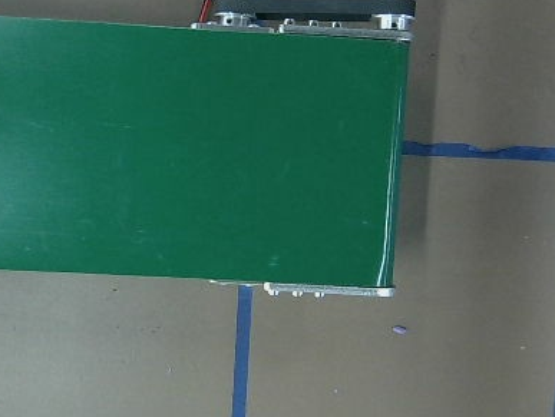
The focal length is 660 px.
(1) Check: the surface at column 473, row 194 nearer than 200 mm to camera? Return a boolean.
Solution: false
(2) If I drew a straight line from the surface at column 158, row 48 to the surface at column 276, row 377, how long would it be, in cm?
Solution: 24.9 cm
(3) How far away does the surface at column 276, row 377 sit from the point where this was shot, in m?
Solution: 0.485 m
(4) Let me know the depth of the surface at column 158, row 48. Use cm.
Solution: 38.5 cm
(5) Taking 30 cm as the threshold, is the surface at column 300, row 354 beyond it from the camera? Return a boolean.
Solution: true
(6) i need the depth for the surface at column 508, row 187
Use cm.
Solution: 48.0 cm
